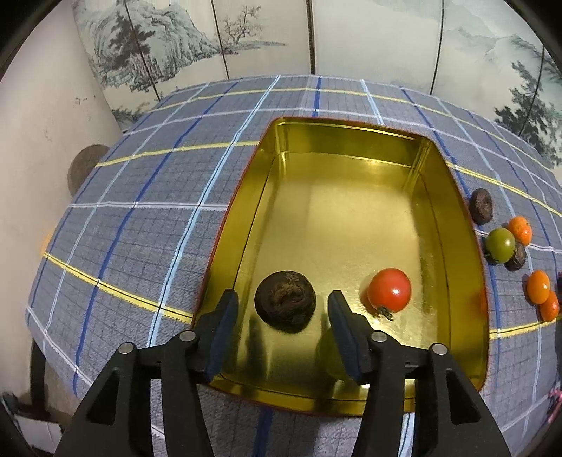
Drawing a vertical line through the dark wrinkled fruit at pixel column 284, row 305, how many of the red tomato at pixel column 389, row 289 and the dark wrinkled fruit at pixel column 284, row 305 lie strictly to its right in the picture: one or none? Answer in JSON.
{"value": "one"}
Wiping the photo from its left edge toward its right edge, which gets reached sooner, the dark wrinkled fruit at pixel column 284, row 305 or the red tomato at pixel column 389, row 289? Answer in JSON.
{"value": "the dark wrinkled fruit"}
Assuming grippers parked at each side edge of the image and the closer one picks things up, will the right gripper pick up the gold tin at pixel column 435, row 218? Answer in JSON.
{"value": "yes"}
